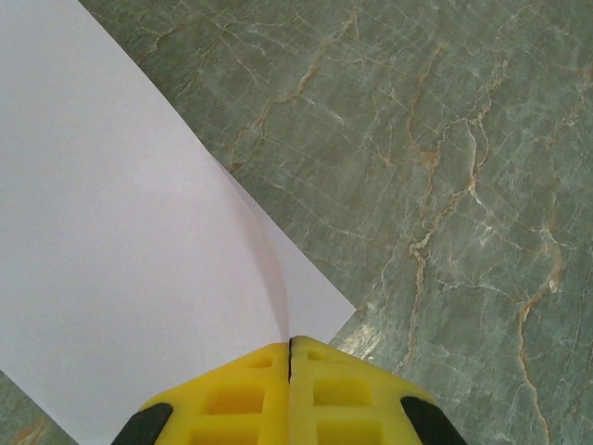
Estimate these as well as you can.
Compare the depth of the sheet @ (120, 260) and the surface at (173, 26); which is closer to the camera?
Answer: sheet @ (120, 260)
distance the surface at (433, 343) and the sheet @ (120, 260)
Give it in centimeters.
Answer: 13.2
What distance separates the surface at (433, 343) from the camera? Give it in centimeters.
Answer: 15.9
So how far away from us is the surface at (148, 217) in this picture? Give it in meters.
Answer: 0.131
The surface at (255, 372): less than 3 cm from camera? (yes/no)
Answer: No
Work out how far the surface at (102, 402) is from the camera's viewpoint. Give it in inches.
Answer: 4.6
